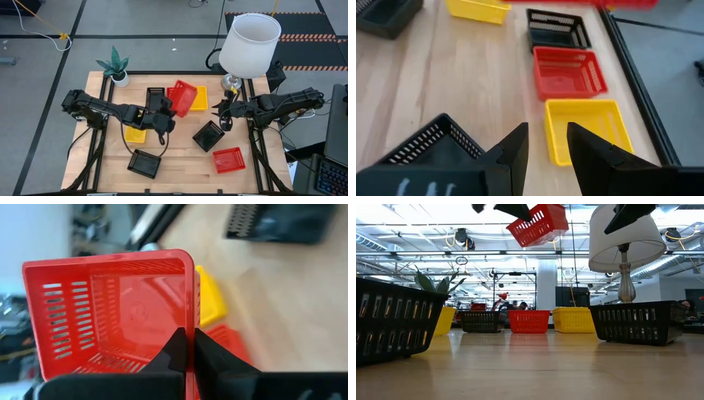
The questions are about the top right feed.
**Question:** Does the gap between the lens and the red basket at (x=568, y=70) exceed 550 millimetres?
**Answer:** No

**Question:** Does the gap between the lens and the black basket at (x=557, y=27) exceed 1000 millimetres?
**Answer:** No

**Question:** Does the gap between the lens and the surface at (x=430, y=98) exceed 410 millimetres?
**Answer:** No

